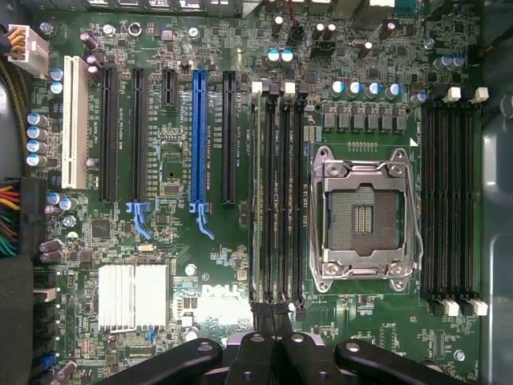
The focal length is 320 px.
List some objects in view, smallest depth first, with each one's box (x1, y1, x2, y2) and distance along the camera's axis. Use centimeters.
- white power connector: [8, 24, 50, 79], 20.2 cm
- silver heatsink: [98, 265, 168, 332], 21.1 cm
- green motherboard: [32, 7, 481, 385], 22.2 cm
- silver CPU socket: [309, 146, 422, 293], 22.6 cm

